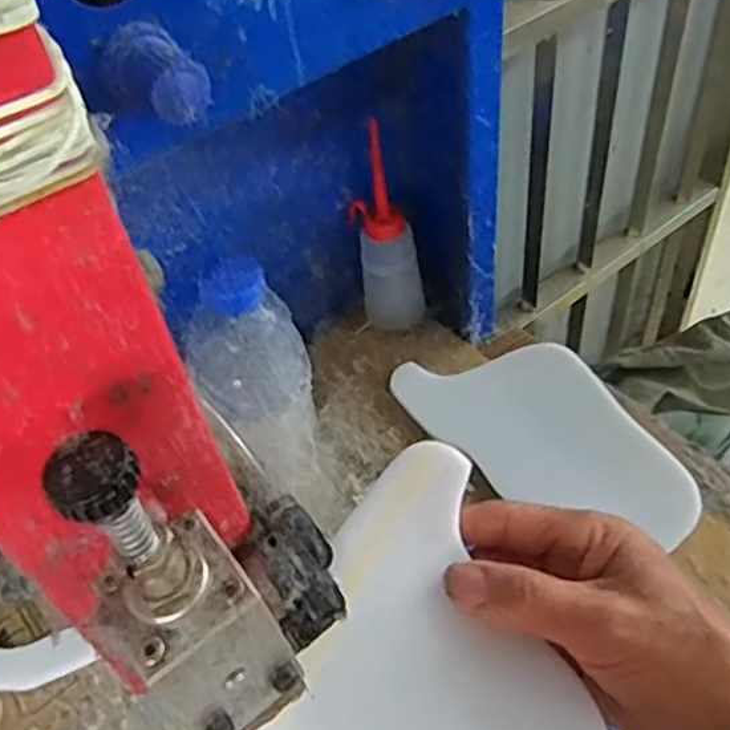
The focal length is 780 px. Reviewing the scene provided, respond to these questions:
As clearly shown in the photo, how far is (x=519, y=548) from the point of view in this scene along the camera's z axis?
335mm

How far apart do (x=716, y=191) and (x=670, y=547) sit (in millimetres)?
701

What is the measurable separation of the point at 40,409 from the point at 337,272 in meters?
0.51

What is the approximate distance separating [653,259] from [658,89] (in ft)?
1.08

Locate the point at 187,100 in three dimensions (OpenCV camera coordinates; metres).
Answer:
(-0.074, -0.111, 0.320)

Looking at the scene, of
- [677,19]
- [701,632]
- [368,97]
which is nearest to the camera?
[701,632]

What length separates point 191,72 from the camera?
1.041 feet

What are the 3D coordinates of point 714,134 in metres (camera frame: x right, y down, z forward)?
(0.457, -0.302, 1.016)

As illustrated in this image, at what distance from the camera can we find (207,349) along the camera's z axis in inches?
20.40

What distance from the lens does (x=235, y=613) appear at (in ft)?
0.67

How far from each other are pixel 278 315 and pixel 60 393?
362 millimetres

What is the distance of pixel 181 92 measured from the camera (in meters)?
0.32

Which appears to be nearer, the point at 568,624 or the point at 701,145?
the point at 568,624

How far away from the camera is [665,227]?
105.8 centimetres

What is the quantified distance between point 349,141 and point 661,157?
56.3cm

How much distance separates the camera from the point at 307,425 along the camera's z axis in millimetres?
595

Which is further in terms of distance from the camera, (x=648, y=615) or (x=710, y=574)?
(x=710, y=574)

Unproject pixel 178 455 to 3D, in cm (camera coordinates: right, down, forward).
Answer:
(-4.9, 2.4, 20.6)

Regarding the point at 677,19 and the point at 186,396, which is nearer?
the point at 186,396

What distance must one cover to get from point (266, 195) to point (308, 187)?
0.04 meters

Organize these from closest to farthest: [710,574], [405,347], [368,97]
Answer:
[710,574] < [368,97] < [405,347]

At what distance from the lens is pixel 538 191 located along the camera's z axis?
0.83 meters

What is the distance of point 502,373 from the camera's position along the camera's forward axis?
61.0 cm
